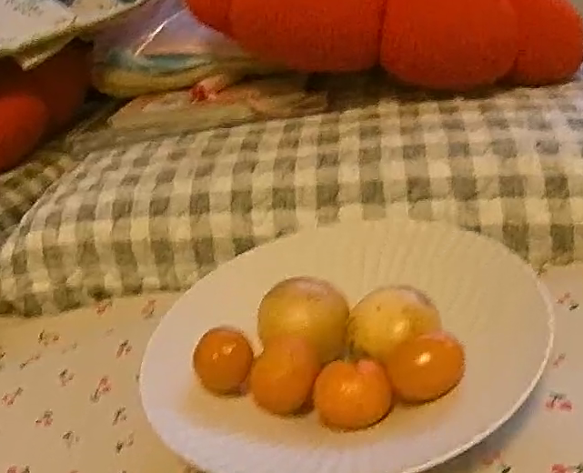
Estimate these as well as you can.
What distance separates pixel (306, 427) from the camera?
32.6 cm

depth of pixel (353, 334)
34.7 cm

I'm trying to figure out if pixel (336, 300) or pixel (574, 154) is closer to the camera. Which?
pixel (336, 300)

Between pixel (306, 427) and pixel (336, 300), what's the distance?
7.2 cm

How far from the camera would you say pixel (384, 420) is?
31.8 cm

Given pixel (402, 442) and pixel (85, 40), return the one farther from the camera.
pixel (85, 40)

